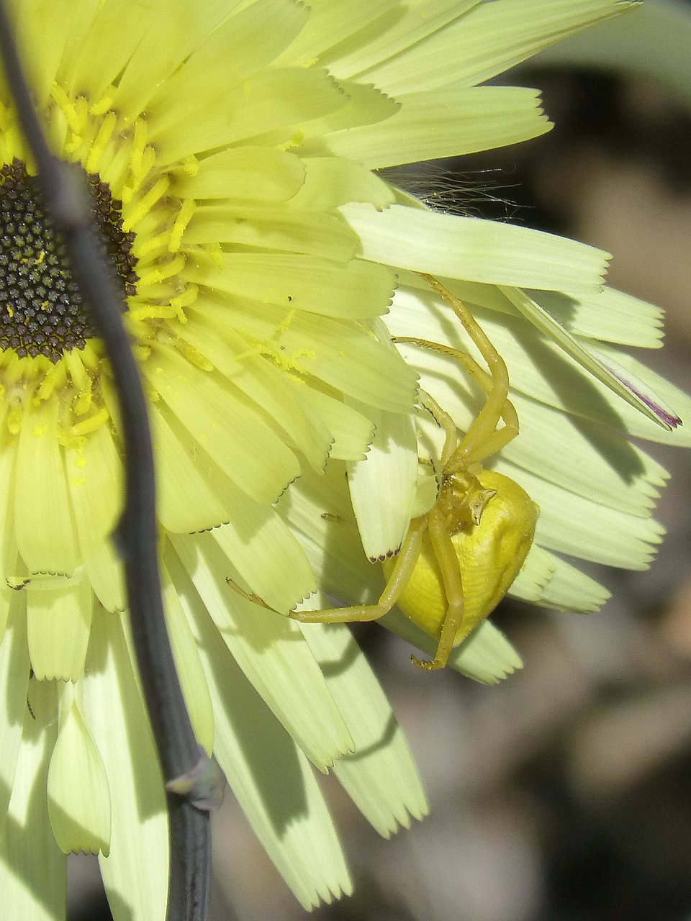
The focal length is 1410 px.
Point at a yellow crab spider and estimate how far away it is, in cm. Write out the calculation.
Location: (460, 516)
Edge pixels: (424, 668), (493, 347)
Span in pixels = √((493 − 424)² + (668 − 347)²) = 328 px
Physical span ≈ 1.4 cm
Depth = focal length × physical span / span in pixels = 1410 × 1.4 / 328 = 6.0 cm
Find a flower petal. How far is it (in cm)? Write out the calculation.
Location: (268, 786)
Edge pixels: (188, 595), (329, 899)
Span in pixels = √((329 − 188)² + (899 − 595)²) = 335 px
Physical span ≈ 1.5 cm
Depth = focal length × physical span / span in pixels = 1410 × 1.5 / 335 = 6.3 cm
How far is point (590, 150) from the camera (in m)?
0.08
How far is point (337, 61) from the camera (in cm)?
5.3
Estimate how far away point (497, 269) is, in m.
0.05
